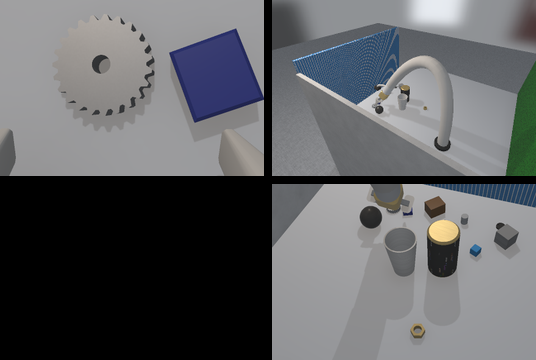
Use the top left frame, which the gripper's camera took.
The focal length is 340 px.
The lateral shift required before the jaws line up with the gear is 1 cm left.
The lateral move that lines the hand up with the block is 3 cm right.
From the lens, the block is about 12 cm away.
For the fingertips to be even with the gear, the arm must advance 4 cm.
